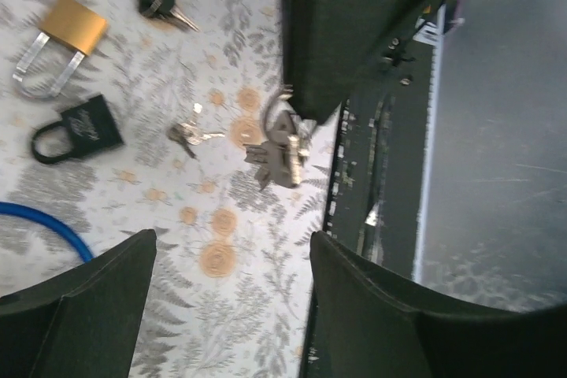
the black padlock - width: 5.0 cm
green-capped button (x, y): Green-capped button not found
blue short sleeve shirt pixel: Not visible
